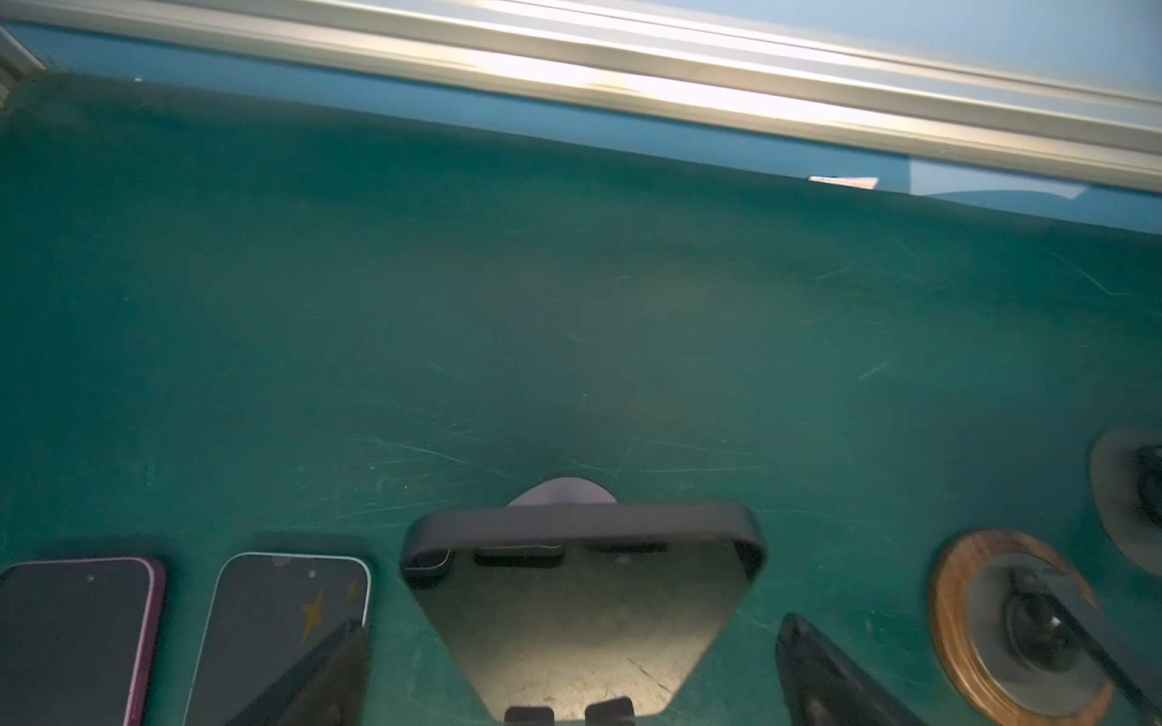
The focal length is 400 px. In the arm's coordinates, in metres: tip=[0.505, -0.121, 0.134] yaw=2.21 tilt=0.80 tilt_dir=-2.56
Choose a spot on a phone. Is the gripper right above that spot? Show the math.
Phone: at (284, 636)
Spot straight below the gripper: (553, 590)
Gap right in the picture ≈ -0.125 m
Gap up in the picture ≈ -0.018 m
Picture right, in the arm's axes = (cos(yaw), sin(yaw)) = (cos(2.21), sin(2.21)) = (-0.597, 0.803)
Picture up, in the arm's axes = (-sin(yaw), cos(yaw)) = (-0.803, -0.597)
Move = gap right * picture right + gap up * picture up = -0.125 * (-0.597, 0.803) + (-0.018) * (-0.803, -0.597) = (0.089, -0.090) m
Target = tip + move = (0.505, -0.121) + (0.089, -0.090) = (0.594, -0.211) m
Length of the move = sqrt(0.089^2 + (-0.090)^2) = 0.127 m
Lined up (within 0.02 m)? 0.127 >= 0.02, so no
